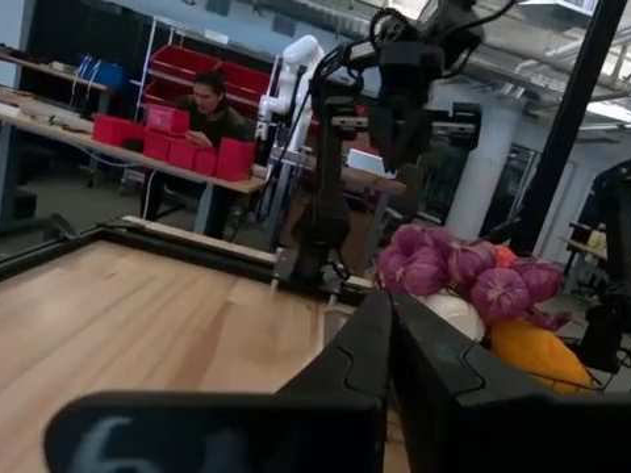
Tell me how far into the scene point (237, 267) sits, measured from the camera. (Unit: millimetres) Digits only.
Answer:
782
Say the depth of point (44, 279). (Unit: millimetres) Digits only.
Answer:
581
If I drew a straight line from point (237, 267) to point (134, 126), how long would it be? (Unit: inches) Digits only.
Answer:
73.2
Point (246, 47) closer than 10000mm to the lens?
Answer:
Yes.
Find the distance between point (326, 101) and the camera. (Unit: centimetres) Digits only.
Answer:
75.9
